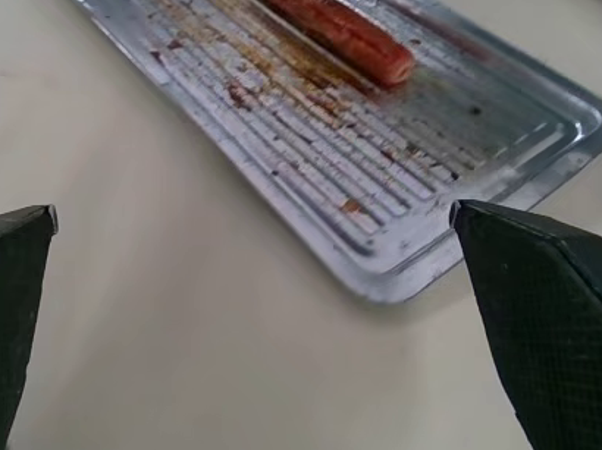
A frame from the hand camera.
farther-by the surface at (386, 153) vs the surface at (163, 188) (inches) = 1
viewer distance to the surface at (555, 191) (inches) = 9
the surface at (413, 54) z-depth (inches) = 10
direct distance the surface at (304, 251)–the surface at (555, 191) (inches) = 4
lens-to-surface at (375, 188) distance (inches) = 8
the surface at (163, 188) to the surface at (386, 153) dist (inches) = 3
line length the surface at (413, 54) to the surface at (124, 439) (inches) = 7
